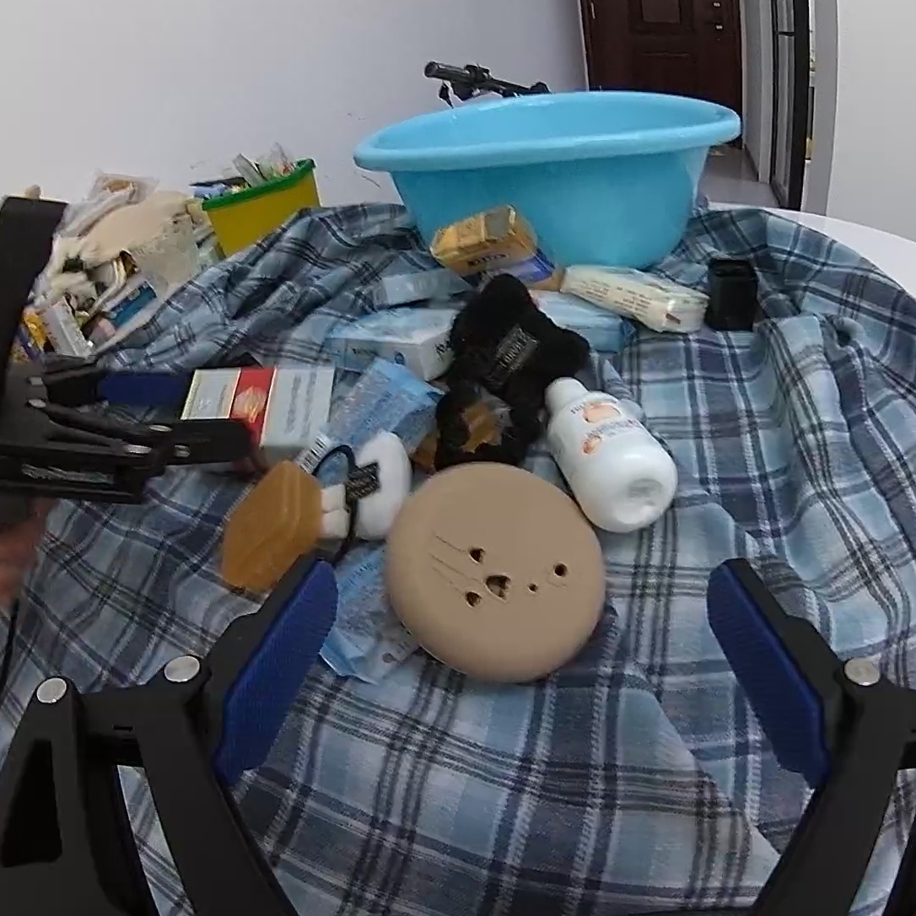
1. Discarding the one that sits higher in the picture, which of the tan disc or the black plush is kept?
The tan disc.
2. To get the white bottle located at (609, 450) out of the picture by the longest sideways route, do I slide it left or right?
Left.
